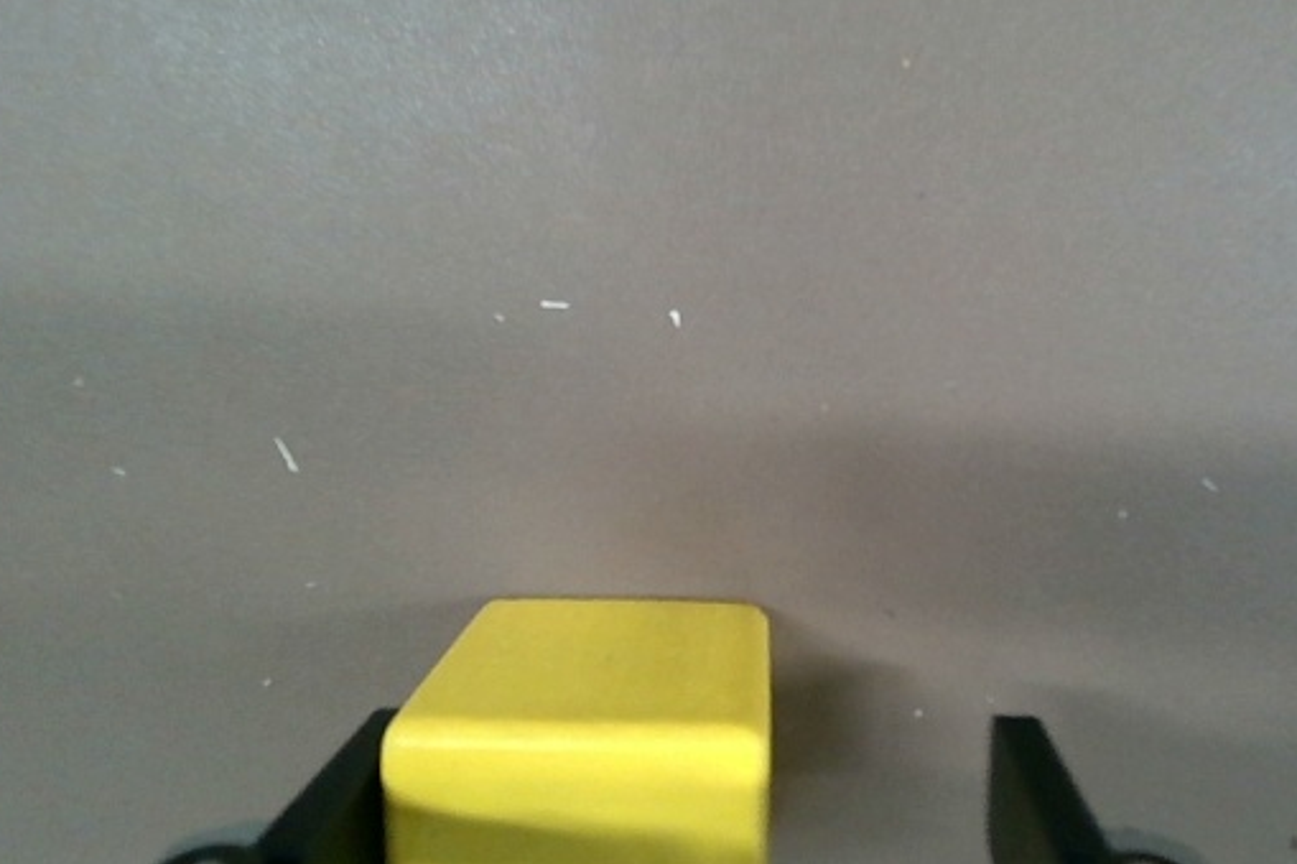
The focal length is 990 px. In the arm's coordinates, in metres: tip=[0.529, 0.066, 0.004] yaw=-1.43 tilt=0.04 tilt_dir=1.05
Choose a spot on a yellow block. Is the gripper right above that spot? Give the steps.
Yellow block: at (587, 788)
Going straight down, the gripper lands at: (718, 742)
Gap right in the image ≈ -0.014 m
Gap up in the image ≈ 0.011 m, ignoring height (the point only appears below the landing spot because of the viewpoint)
Image right, in the arm's axes = (cos(yaw), sin(yaw)) = (cos(-1.43), sin(-1.43)) = (0.140, -0.990)
Image up, in the arm's axes = (-sin(yaw), cos(yaw)) = (0.990, 0.140)
Move = gap right × image right + gap up × image up = -0.014 × (0.140, -0.990) + 0.011 × (0.990, 0.140) = (0.009, 0.015) m
New position = tip + move = (0.529, 0.066) + (0.009, 0.015) = (0.538, 0.081) m
Distance to move = √(0.009² + 0.015²) = 0.017 m
Lined up (within 0.02 m)? 0.017 < 0.02, so yes
